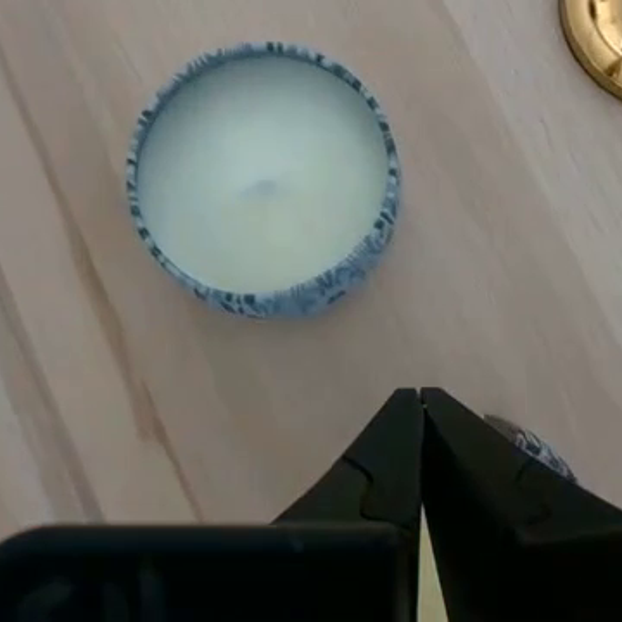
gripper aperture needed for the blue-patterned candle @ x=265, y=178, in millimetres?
61

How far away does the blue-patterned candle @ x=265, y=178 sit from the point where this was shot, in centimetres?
12.7

